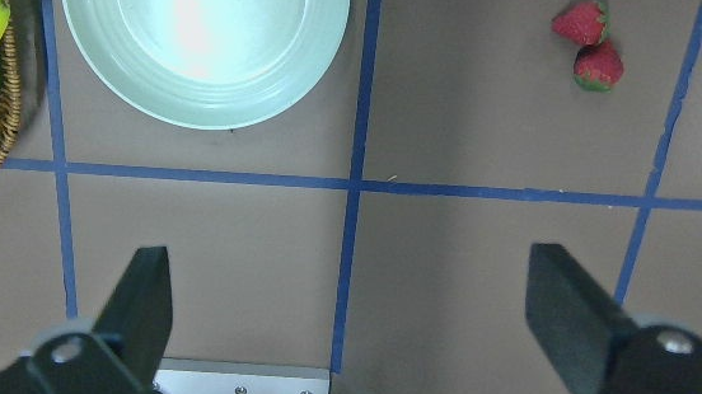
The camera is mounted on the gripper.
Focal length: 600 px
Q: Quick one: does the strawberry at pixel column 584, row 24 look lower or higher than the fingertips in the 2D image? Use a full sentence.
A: In the 2D image, the strawberry at pixel column 584, row 24 appears higher than the fingertips.
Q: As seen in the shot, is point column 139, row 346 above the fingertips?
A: No.
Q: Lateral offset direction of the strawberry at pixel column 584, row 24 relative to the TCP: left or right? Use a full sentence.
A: To bring the tool in line with the strawberry at pixel column 584, row 24, nudge it right.
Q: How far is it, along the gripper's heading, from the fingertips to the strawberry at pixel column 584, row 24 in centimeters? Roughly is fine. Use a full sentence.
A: To be level with the strawberry at pixel column 584, row 24, the gripper must still advance 26cm.
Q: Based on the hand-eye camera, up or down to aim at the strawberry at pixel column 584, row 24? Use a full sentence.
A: Judging by the wrist camera, the tool tip reaches alignment with the strawberry at pixel column 584, row 24 by moving up.
